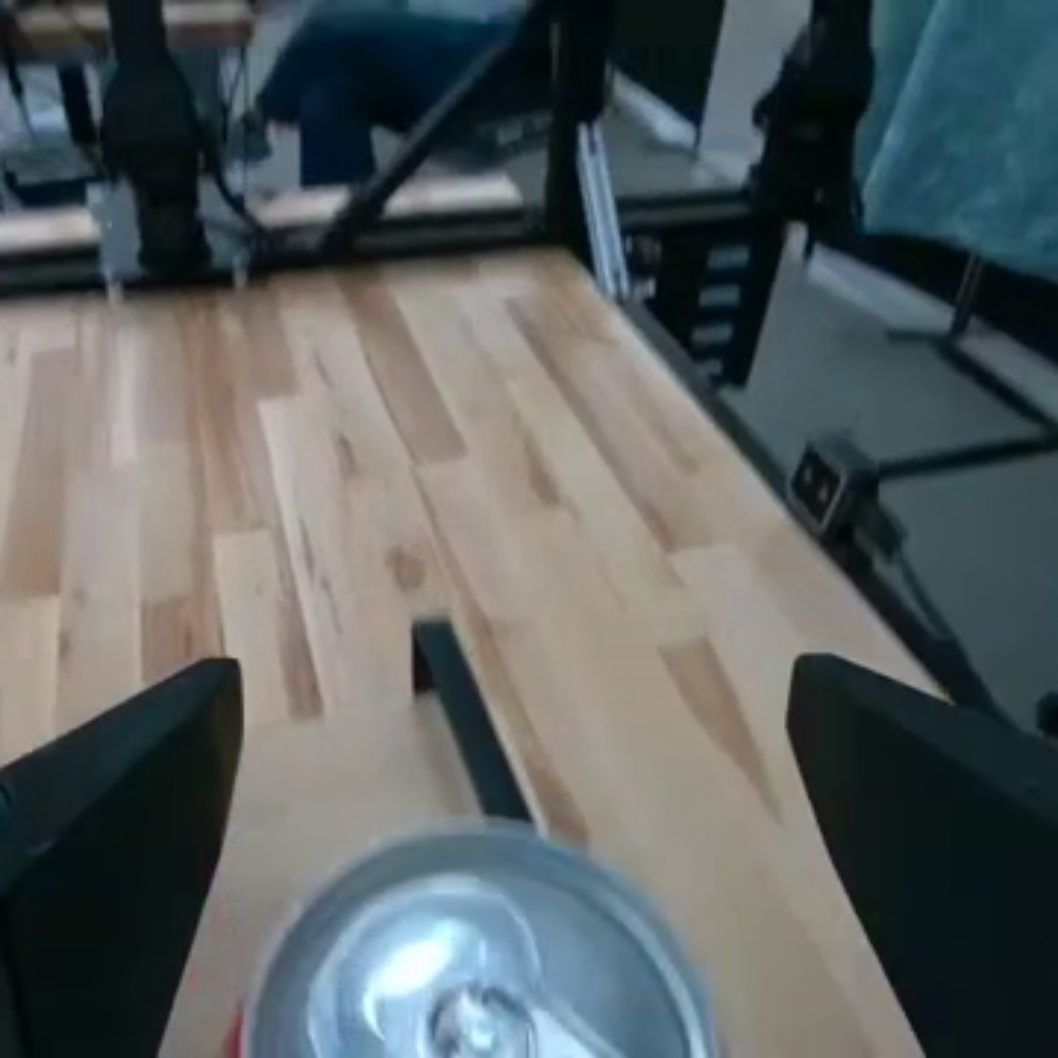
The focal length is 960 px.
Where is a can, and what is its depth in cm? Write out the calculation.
Pixel: (474, 950)
Edge pixels: (277, 941), (674, 941)
Apparent size = 674 - 277 = 397 px
Physical size: about 5.0 cm
Distance = focal length * physical size / apparent size = 960 * 5.0 / 397 = 12.1 cm
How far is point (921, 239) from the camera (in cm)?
261.8
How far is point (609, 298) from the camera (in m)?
0.843
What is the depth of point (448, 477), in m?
0.636
